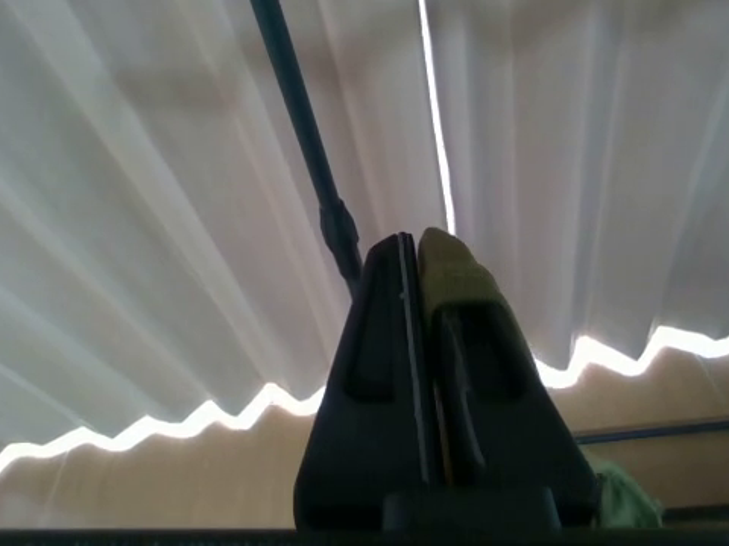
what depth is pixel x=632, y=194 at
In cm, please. 78.6
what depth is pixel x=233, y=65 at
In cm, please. 59.3
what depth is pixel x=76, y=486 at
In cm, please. 123.8
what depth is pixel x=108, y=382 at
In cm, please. 115.6
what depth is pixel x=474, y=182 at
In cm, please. 76.4
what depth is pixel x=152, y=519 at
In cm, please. 114.8
